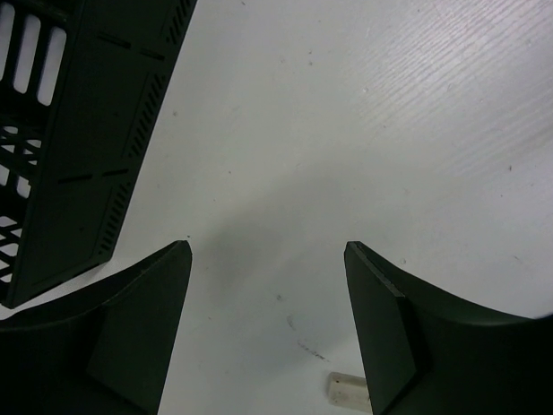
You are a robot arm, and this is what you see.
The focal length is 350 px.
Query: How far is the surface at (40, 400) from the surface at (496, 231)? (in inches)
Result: Just about 9.3 in.
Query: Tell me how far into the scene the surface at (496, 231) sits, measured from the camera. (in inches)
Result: That's 8.5 in.
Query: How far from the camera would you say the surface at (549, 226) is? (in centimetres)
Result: It's 20.7 cm away.
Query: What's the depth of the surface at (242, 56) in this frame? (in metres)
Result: Roughly 0.232 m.
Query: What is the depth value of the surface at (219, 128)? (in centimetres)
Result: 24.5 cm from the camera.
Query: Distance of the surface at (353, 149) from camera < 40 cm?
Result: yes
